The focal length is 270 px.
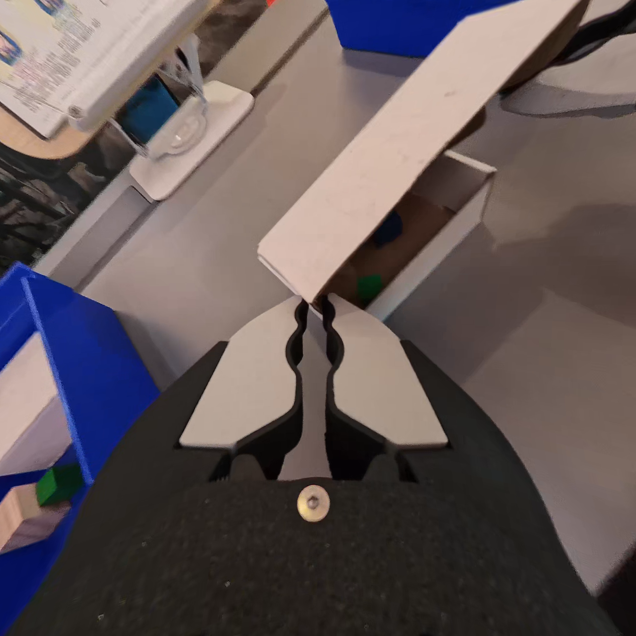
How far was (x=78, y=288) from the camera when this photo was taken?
1.359ft

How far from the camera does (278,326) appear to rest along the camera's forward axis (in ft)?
0.335

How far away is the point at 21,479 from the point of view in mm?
298

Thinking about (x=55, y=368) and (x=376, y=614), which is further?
(x=55, y=368)

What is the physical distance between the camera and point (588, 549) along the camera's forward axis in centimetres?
14.6

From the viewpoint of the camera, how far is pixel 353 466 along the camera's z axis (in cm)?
19.9

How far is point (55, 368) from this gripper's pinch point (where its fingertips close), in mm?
208

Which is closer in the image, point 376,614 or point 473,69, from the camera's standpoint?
point 376,614

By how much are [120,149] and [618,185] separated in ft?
8.994

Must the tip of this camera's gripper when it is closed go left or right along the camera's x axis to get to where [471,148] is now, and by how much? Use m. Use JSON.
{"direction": "right", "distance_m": 0.147}

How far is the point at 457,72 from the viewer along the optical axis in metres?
0.113

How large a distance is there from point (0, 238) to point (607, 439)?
325.1 centimetres

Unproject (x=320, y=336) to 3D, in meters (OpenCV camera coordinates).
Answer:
(0.002, 0.017, 0.244)

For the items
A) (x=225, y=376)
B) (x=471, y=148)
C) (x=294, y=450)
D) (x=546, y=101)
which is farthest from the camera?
(x=471, y=148)

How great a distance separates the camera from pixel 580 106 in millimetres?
123

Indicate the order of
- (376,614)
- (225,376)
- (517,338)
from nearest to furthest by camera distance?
1. (376,614)
2. (225,376)
3. (517,338)

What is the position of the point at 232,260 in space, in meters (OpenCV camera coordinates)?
(-0.102, -0.068, 0.317)

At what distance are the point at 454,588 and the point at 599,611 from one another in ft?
0.076

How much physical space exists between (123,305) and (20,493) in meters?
0.215

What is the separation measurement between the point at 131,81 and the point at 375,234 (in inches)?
13.01

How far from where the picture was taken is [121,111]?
1.592 m

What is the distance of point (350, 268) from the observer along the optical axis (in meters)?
0.245

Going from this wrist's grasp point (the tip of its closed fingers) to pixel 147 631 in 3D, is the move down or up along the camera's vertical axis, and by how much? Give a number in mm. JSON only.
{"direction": "down", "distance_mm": 52}

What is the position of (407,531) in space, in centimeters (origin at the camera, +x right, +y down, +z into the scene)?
(1.5, 3.6, 4.5)

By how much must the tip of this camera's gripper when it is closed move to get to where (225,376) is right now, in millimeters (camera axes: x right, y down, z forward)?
(-27, 28, -63)

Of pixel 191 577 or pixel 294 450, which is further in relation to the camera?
pixel 294 450
